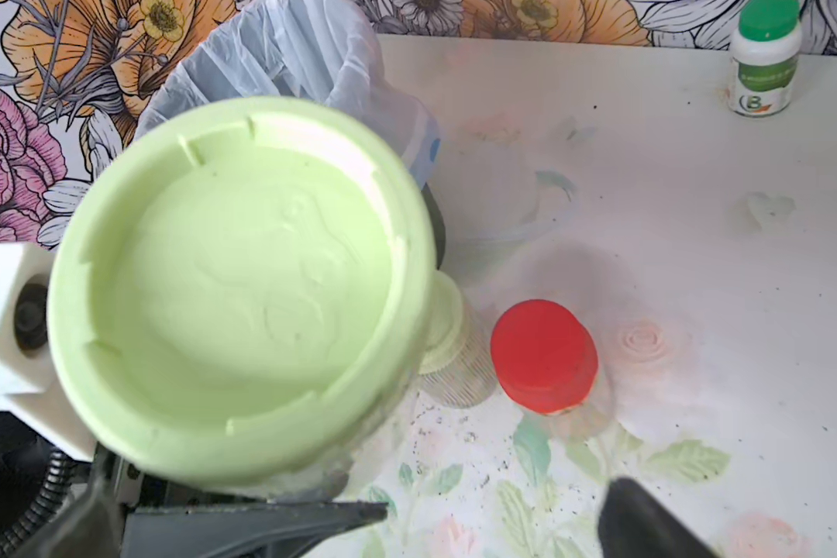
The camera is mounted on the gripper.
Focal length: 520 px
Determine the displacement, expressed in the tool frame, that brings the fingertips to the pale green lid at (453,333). right by 6.9 cm, down by 16.9 cm and forward by 25.0 cm
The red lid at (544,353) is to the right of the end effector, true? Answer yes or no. yes
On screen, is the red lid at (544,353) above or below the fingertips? above
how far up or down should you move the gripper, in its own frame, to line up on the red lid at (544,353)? down by 15.7 cm
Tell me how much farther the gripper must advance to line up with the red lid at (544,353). 21.6 cm
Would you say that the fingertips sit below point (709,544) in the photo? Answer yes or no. no
